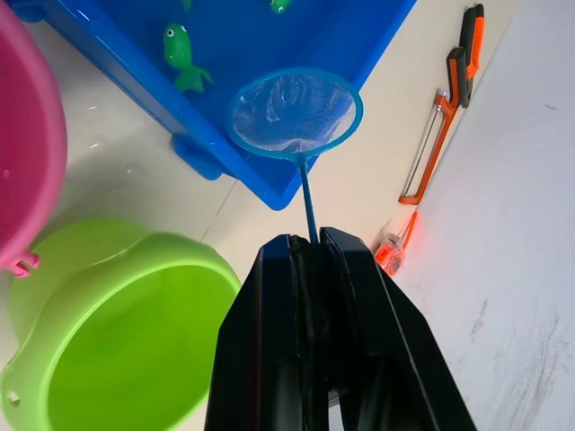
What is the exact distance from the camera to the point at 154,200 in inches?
9.32

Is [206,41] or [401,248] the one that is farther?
[401,248]

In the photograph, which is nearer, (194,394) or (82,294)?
(82,294)

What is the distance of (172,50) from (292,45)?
10.8 centimetres

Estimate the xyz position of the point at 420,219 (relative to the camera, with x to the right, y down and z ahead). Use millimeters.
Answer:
(233, 12, 614)

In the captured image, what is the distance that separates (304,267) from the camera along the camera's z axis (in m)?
0.08

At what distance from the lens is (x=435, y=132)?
0.54 meters

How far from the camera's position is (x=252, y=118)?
0.608 feet

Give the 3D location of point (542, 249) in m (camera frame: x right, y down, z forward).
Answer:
(0.394, 0.056, 0.539)

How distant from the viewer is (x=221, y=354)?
62 millimetres

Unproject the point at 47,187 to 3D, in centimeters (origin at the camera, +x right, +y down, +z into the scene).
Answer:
(-7.5, -0.8, 10.8)

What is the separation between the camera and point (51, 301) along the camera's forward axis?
140 millimetres

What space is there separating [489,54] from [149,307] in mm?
645

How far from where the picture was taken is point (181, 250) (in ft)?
0.54

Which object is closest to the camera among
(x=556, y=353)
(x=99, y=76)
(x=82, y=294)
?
(x=82, y=294)

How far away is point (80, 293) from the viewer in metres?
0.14

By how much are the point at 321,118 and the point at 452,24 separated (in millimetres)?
399

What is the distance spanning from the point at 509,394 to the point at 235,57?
60.2cm

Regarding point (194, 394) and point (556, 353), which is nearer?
point (194, 394)

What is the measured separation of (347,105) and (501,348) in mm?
534

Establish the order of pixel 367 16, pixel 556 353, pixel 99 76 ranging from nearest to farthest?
pixel 99 76, pixel 367 16, pixel 556 353

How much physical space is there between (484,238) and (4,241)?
0.63 meters

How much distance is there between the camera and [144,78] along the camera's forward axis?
0.453 feet
